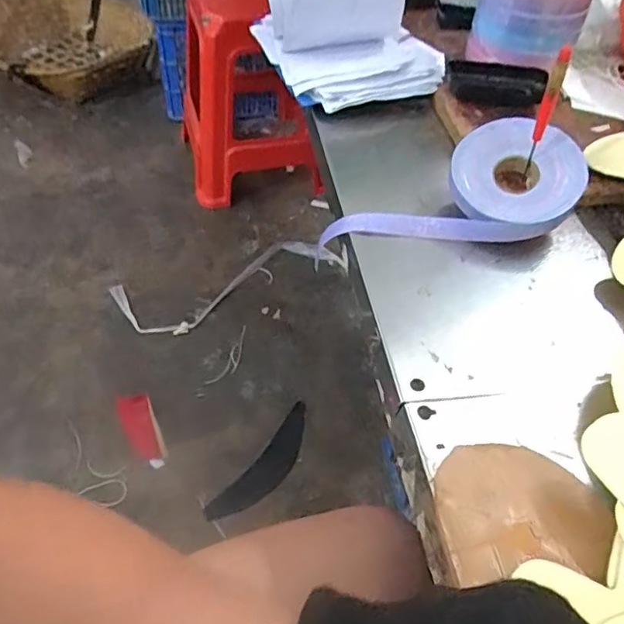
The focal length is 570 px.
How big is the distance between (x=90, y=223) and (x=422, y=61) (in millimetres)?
1129

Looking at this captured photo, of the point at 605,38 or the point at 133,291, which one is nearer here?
the point at 605,38

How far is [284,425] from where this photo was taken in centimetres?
116.5

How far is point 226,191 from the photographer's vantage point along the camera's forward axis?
1.571 m

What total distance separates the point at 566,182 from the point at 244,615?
43.5 centimetres

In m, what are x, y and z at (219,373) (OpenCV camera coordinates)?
(-0.203, 0.135, 1.250)

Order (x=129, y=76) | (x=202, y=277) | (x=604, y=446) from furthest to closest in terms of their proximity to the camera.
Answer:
(x=129, y=76) → (x=202, y=277) → (x=604, y=446)

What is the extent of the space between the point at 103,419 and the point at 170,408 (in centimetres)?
14.0

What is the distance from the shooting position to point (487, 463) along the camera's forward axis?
1.189 feet

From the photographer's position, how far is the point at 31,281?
1350 mm

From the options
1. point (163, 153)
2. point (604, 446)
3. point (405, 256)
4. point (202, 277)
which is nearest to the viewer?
point (604, 446)

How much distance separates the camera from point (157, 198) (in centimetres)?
159.1

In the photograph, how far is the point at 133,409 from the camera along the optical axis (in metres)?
1.170

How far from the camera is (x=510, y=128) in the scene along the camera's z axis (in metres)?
0.516

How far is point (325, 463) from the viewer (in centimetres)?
109.2

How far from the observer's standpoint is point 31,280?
135.3cm

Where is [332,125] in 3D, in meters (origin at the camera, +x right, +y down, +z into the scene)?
(0.022, -0.204, 0.624)

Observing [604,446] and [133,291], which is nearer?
[604,446]

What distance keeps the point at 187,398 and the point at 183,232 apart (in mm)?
504

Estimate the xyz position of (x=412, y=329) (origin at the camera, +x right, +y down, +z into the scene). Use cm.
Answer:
(7.7, 1.3, 43.5)

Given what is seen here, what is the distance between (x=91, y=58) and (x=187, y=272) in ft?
3.832

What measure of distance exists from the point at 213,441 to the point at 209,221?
645 millimetres

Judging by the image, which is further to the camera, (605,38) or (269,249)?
(269,249)
